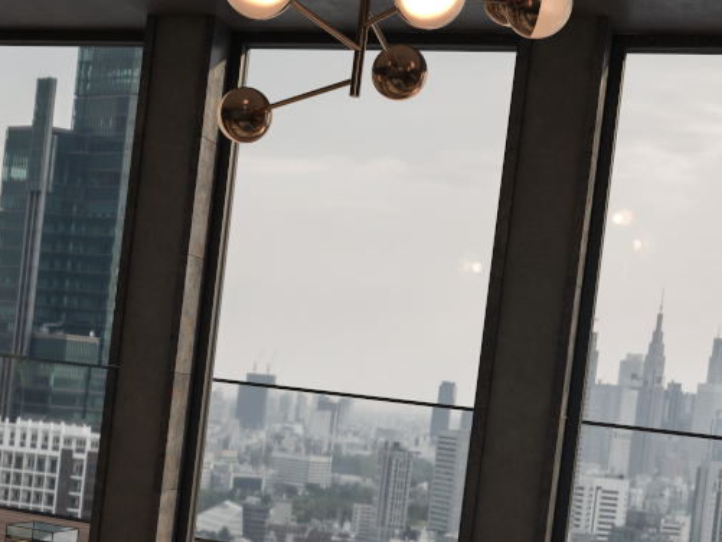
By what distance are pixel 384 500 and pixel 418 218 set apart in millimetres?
1410

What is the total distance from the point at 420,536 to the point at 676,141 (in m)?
2.20

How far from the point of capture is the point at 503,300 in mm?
5990

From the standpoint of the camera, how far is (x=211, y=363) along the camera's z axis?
21.7 feet

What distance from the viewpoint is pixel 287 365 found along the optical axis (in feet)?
21.4

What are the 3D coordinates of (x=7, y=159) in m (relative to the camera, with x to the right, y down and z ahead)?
(-1.98, -0.63, 7.10)

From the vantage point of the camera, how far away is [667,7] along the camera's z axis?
5.82 m

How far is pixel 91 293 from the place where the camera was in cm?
686

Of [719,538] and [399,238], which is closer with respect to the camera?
[719,538]

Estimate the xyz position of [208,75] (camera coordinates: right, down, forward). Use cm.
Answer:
(-77, -98, 650)

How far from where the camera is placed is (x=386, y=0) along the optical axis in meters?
6.06

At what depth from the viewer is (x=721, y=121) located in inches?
240

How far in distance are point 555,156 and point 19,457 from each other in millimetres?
3277

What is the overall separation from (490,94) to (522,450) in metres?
1.75

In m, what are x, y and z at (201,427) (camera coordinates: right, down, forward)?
(-0.83, 0.81, 6.58)

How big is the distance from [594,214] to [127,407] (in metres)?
2.48

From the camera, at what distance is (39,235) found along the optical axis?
6.99m

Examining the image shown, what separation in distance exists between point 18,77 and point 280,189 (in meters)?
1.72

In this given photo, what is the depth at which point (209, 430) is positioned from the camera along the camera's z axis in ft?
21.6

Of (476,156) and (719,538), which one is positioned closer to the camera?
(719,538)
